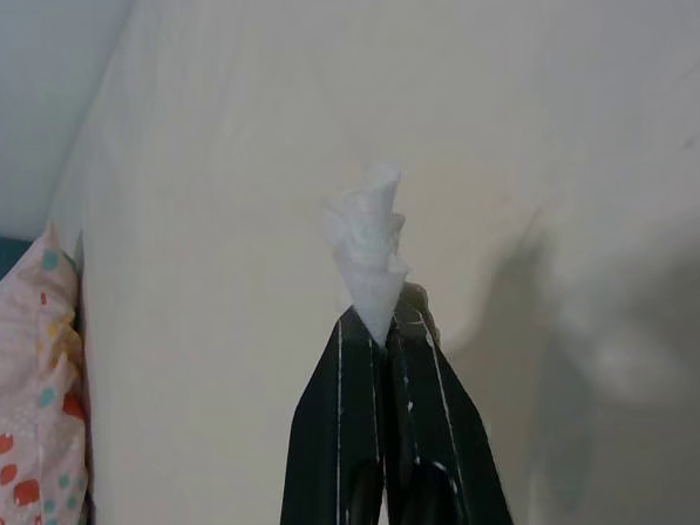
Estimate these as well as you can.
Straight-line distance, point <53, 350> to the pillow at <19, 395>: 7.0 cm.
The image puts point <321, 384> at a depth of 7.5 cm.
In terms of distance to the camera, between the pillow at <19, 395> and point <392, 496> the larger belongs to the pillow at <19, 395>.
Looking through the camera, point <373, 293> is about 8.6 cm away.
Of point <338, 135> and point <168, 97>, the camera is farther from point <168, 97>.
